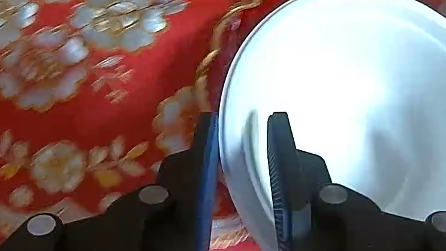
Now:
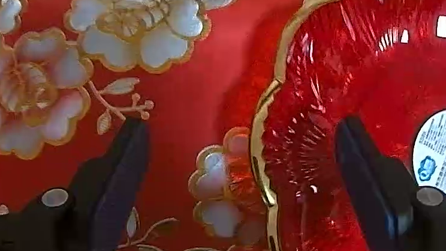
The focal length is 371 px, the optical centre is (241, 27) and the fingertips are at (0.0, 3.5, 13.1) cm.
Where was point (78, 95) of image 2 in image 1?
[80, 68]
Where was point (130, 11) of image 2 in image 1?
[114, 16]
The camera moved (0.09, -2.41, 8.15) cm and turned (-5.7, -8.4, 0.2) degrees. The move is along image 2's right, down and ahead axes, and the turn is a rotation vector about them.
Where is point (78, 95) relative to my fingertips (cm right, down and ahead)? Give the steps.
In image 1: (80, 68)
Lens distortion: noticeable, but triangulation still works here
With the camera's turn undone = (80, 68) rotated by (5.7, 8.4, -0.2) degrees = (142, 30)
Disparity in y = 30 - 95 = -65 px
Pixels from centre = 30 - 27 = 3 px
Depth = (focal length * move down - pixels from centre * move ahead) / disparity = (371 * (-2.41) - 3 * 8.15) / (-65) = (-894.11 - 24.45) / (-65) = -918.56 / (-65) = 14.1 cm
Right of the camera ≈ -6.7 cm
Down from the camera ≈ 2.8 cm
From the fingertips = (right, down, depth) - fingertips = (-6.7, 2.8, 14.1) - (0.0, 3.5, 13.1) = (-6.7, -0.7, 1.0) cm
Would the fingertips close on that exact spot? no
